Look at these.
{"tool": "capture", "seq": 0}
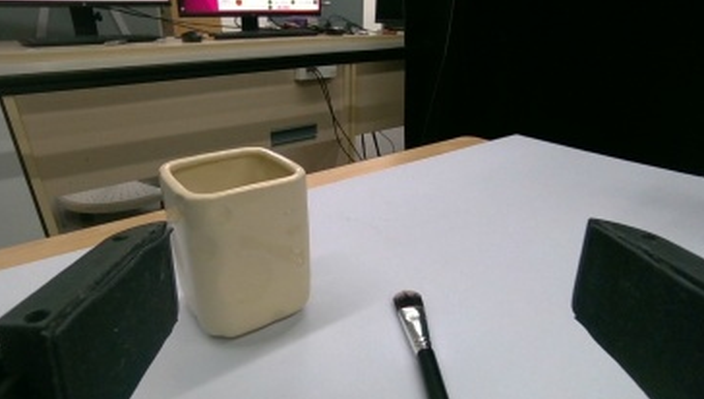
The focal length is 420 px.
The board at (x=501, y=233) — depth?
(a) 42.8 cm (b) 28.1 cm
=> (a) 42.8 cm
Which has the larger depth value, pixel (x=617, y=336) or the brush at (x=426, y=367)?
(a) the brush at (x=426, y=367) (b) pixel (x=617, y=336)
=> (a) the brush at (x=426, y=367)
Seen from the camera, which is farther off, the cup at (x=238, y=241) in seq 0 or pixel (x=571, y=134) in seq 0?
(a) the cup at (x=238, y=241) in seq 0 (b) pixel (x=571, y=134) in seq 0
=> (b) pixel (x=571, y=134) in seq 0
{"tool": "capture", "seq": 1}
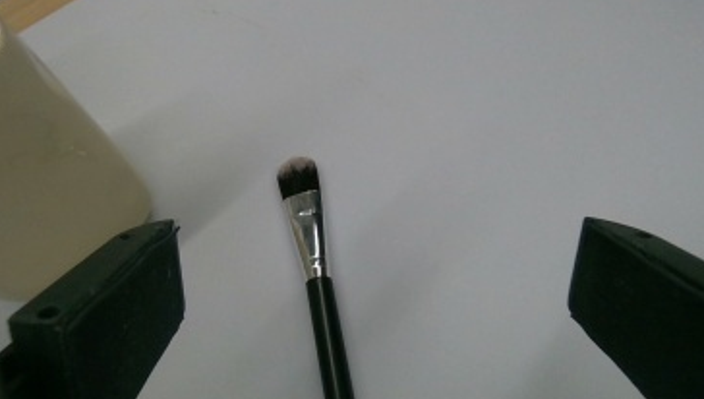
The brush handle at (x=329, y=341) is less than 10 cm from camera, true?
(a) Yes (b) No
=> (b) No
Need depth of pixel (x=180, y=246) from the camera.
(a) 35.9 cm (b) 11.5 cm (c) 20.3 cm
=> (c) 20.3 cm
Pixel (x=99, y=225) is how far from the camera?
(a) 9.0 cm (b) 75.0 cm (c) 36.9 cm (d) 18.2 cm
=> (d) 18.2 cm
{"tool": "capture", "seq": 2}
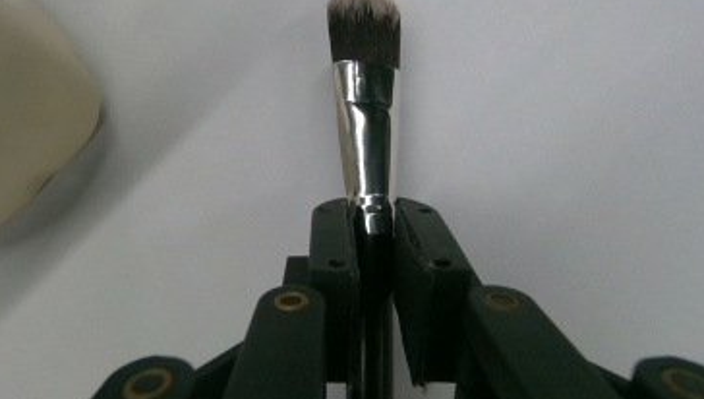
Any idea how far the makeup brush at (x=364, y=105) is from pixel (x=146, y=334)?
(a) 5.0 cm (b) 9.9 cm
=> (b) 9.9 cm
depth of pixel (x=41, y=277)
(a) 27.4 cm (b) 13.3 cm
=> (b) 13.3 cm
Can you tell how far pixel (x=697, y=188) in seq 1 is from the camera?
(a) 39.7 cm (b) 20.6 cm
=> (b) 20.6 cm
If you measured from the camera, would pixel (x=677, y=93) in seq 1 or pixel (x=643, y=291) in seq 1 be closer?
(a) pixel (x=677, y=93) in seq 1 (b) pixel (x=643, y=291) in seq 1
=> (b) pixel (x=643, y=291) in seq 1
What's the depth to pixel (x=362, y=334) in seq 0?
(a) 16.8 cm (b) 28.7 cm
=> (b) 28.7 cm
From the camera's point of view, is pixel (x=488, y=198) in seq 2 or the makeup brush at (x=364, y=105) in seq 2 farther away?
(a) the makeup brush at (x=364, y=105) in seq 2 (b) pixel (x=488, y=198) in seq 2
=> (b) pixel (x=488, y=198) in seq 2
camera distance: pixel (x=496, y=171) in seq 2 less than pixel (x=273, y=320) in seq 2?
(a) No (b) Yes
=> (a) No
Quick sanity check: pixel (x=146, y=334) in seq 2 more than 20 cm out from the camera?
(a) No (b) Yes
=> (a) No
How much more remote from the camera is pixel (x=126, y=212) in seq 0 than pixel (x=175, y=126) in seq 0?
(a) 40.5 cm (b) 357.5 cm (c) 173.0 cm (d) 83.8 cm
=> (a) 40.5 cm
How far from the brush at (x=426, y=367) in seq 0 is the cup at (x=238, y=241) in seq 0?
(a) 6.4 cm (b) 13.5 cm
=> (b) 13.5 cm
